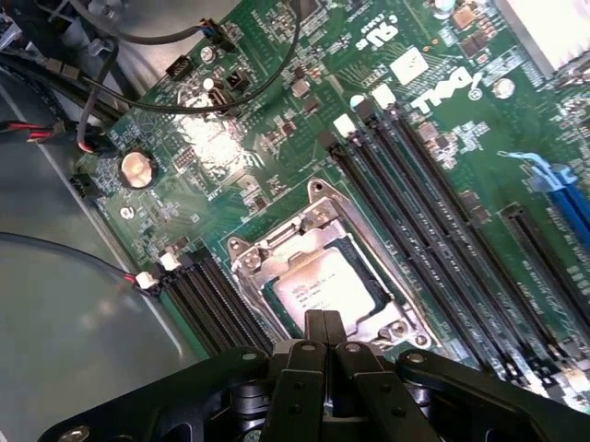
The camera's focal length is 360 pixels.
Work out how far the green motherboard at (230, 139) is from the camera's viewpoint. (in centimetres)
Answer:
About 19 cm
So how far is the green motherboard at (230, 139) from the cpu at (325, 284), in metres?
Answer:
About 0.09 m
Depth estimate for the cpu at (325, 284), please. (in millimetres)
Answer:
About 186 mm
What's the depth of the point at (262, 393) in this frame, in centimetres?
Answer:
About 10 cm
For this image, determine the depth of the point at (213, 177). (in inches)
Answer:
About 8 in
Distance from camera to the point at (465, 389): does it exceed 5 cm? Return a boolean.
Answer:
True
